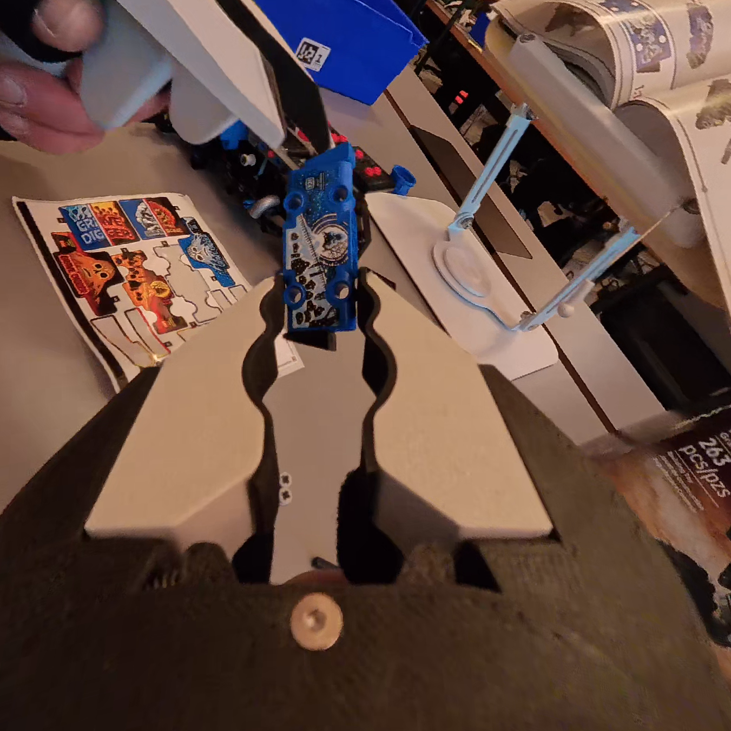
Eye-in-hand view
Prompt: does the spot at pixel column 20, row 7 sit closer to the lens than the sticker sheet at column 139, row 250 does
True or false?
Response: True.

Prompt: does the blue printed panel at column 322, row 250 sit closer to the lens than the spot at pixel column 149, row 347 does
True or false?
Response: True.

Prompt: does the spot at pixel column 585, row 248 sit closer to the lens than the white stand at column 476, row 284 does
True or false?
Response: False.

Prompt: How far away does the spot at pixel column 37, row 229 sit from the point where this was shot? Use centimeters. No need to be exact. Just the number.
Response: 20

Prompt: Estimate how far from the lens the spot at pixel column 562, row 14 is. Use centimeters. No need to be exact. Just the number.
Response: 34

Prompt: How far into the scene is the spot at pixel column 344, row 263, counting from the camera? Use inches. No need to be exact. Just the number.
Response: 5

